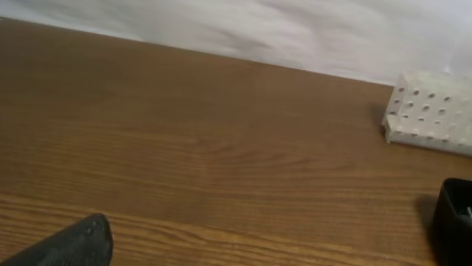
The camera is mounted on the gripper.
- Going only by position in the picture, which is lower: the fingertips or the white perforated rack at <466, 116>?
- The fingertips are lower in the picture.
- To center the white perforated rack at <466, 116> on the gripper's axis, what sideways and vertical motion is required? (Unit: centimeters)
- It's 23.2cm right and 14.1cm down in the gripper's frame.
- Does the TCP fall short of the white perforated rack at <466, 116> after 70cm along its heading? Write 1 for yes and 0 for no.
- 0
